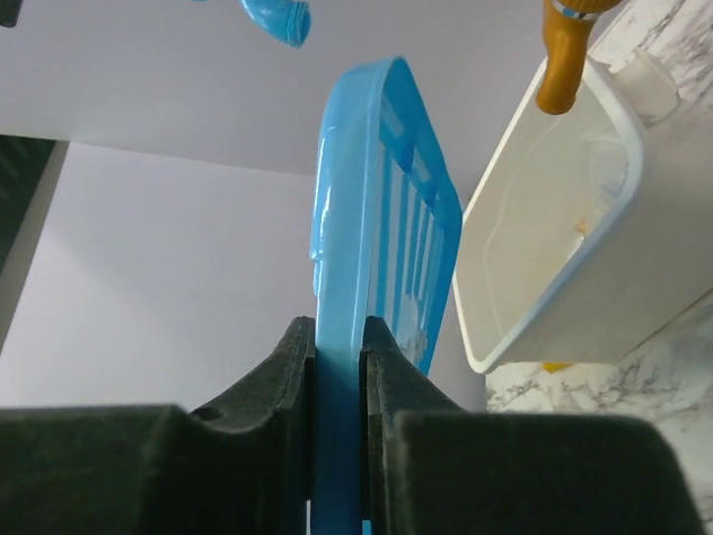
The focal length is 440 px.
> Give the depth of pixel column 14, row 230 relative to the camera. Answer in centimetres.
259.1 cm.
> Give the depth of pixel column 254, row 151 relative to the camera. Answer in centimetres.
98.1 cm.
> Give the depth of pixel column 703, row 254 relative to the camera. Answer in centimetres.
38.8 cm.
> Give the depth of pixel column 197, row 290 relative to the camera. Answer in centimetres.
91.0 cm.
> Give the depth of pixel column 432, row 444 relative to the camera. Answer in centimetres.
3.2 cm.
> Give the depth of pixel column 661, row 406 relative to the camera. Answer in centimetres.
47.2 cm.
> Report the depth value at pixel column 284, row 136. Answer in centimetres.
92.7 cm.
